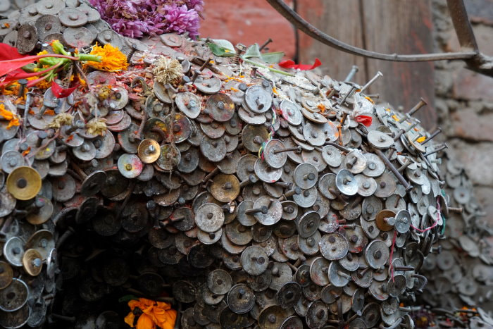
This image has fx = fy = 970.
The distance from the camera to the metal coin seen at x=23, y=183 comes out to 0.693 metres.
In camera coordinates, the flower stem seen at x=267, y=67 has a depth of 0.844 metres.
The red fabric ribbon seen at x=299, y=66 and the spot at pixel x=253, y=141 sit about 0.156 metres from each other.
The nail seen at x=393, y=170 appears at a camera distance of 0.809 metres.
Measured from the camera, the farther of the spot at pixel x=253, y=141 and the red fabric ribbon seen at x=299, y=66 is the red fabric ribbon seen at x=299, y=66.
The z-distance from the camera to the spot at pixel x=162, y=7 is 0.836 metres.
